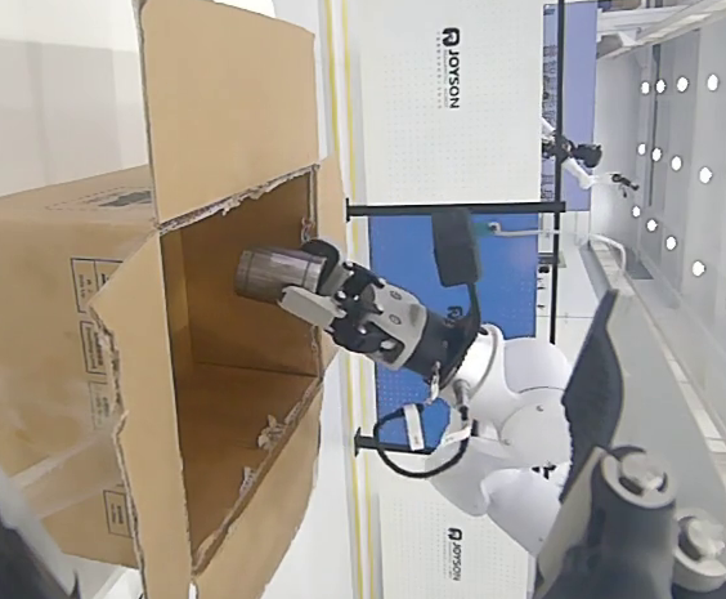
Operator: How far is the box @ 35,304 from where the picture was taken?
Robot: Approx. 0.340 m.
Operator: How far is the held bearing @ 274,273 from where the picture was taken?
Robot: Approx. 0.514 m.
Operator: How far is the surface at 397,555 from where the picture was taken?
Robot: Approx. 4.113 m.
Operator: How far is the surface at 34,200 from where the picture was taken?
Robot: Approx. 0.384 m.
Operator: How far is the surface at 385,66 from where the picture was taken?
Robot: Approx. 3.230 m.
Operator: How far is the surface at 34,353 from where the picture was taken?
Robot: Approx. 0.352 m.
